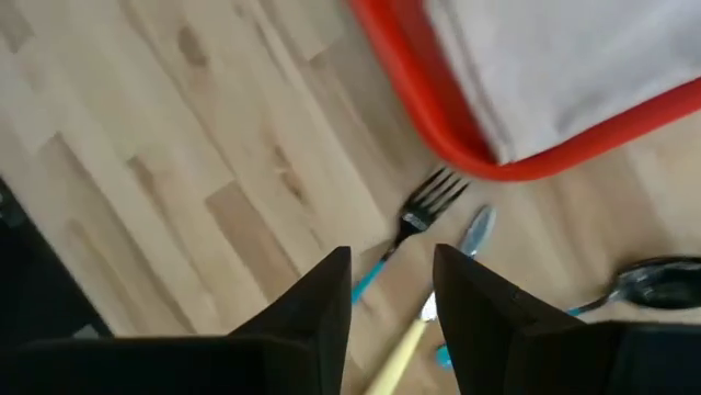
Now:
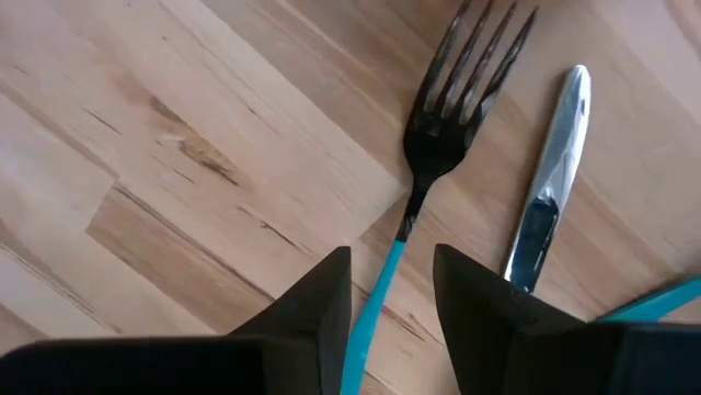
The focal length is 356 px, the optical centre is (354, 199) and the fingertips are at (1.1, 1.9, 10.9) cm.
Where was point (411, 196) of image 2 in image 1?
[394, 240]
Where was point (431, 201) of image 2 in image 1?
[404, 246]
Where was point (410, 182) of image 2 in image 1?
[396, 233]
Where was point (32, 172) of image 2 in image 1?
[189, 159]
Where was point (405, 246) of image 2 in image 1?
[384, 264]
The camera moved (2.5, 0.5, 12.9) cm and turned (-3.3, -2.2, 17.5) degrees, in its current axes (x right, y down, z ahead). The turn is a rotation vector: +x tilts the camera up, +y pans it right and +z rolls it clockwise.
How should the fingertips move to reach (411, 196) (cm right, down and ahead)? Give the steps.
In image 1: (394, 240)
Lens distortion: small
Corrected for the turn = (394, 240) rotated by (3.3, 2.2, -17.5) degrees = (415, 204)
Shift in y = 204 - 196 = 8 px, too small to triangulate
Depth ~ 14.8 cm
Right of the camera = (x - centre x) * depth / focal length = (411 - 354) * 14.8 / 356 = 2.4 cm
Down from the camera = (y - centre y) * depth / focal length = (196 - 199) * 14.8 / 356 = -0.1 cm
From the fingertips = (right, down, depth) - fingertips = (2.4, -0.1, 14.8) - (1.1, 1.9, 10.9) = (1.3, -2.0, 3.9) cm
Between the fingers? no
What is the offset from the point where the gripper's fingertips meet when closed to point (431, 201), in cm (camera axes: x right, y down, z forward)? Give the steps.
In image 1: (404, 246)
Lens distortion: small
Corrected for the turn = (404, 246) rotated by (3.3, 2.2, -17.5) degrees = (426, 207)
Shift in y = 207 - 201 = 6 px, too small to triangulate
Depth ~ 14.9 cm
Right of the camera = (x - centre x) * depth / focal length = (431 - 354) * 14.9 / 356 = 3.2 cm
Down from the camera = (y - centre y) * depth / focal length = (201 - 199) * 14.9 / 356 = 0.1 cm
From the fingertips = (right, down, depth) - fingertips = (3.2, 0.1, 14.9) - (1.1, 1.9, 10.9) = (2.1, -1.8, 4.0) cm
Between the fingers? no
